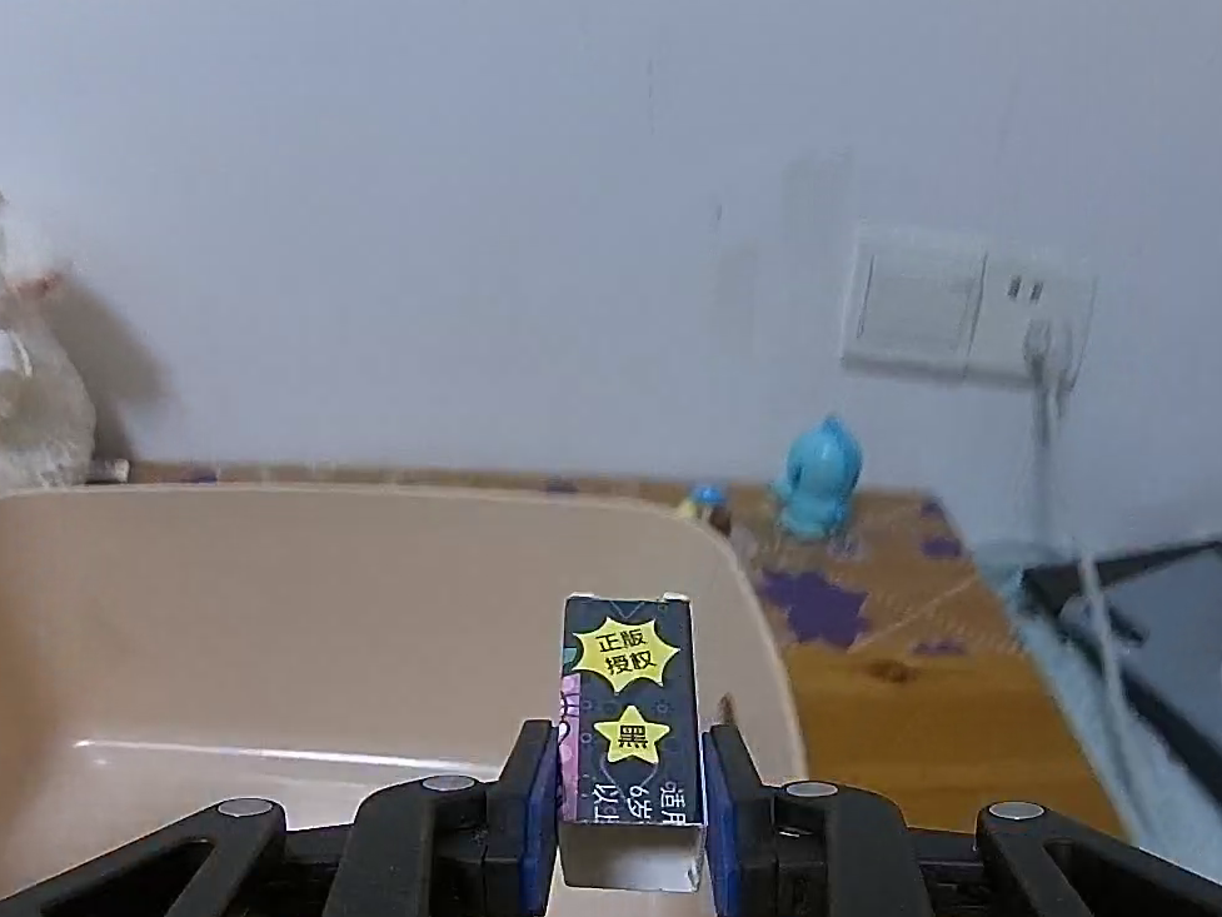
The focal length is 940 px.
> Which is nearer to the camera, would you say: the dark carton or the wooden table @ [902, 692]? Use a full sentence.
Looking at the dark carton and the wooden table, what sits nearer the lens is the dark carton.
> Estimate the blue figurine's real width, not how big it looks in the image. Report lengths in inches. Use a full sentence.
The width of the blue figurine is 1.7 inches.
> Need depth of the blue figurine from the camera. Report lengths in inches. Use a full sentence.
Along the camera's viewing axis, the blue figurine is 21.3 inches out.
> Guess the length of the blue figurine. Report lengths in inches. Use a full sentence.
Physically, the blue figurine is about 3.0 inches in length.
